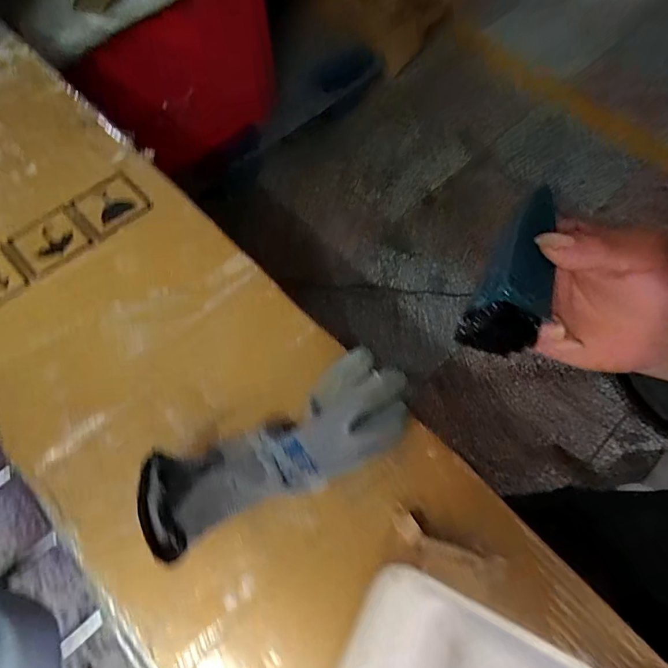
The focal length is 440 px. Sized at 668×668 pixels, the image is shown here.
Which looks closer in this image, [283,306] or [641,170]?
[283,306]

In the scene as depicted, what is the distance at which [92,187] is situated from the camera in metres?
0.438

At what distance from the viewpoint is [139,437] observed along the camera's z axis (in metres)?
0.343

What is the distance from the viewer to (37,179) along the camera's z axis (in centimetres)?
43.4

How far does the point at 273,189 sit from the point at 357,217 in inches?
10.45

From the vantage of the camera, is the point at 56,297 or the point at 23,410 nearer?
the point at 23,410

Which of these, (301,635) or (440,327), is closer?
(301,635)

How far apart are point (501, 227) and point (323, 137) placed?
2.030 feet

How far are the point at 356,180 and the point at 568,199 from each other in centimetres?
68.3

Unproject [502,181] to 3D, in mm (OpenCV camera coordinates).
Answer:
(560, -507, 1462)

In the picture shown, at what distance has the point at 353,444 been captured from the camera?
0.285 m

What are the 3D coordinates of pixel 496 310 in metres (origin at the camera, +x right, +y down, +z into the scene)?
(0.444, -0.064, 1.203)

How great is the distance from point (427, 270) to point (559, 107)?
2.838ft

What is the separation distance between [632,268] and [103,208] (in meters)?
0.436

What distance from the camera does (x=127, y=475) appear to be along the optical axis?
330 millimetres

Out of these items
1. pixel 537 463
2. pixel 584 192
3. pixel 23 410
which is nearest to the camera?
pixel 23 410

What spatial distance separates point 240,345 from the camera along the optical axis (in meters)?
0.379

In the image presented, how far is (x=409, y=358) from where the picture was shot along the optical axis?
116.8cm

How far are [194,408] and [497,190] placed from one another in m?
1.374

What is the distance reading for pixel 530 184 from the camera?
1.447 metres

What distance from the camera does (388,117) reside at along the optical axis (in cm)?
151.7

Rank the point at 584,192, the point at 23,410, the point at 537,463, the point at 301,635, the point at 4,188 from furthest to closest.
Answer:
the point at 584,192
the point at 537,463
the point at 4,188
the point at 23,410
the point at 301,635

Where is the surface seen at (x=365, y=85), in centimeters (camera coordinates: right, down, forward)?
(10.4, -82.3, 145.4)
